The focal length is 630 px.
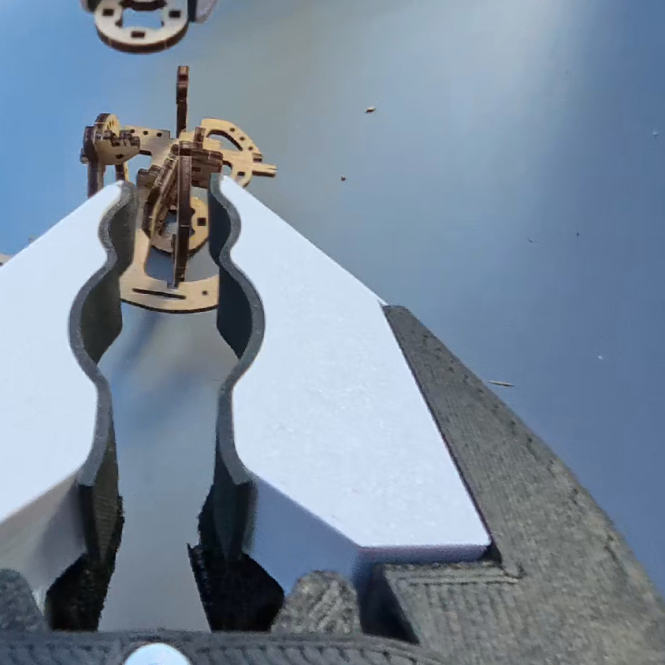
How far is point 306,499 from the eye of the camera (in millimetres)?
73

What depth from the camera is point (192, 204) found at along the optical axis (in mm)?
150

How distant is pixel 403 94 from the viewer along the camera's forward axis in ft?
0.74

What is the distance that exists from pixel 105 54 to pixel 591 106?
0.562ft

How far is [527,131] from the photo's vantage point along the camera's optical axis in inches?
8.86

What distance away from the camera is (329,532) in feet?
0.23

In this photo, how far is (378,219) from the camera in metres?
0.20

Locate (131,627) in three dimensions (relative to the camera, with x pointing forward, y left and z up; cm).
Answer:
(15.5, 4.9, -6.9)

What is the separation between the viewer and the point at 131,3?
5.30 inches

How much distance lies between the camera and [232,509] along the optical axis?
0.08 metres

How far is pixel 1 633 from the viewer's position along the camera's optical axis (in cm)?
5.6

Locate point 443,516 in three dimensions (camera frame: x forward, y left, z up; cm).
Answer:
(7.5, -1.0, -1.8)

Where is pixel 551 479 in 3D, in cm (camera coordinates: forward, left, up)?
(8.1, -2.2, -1.5)
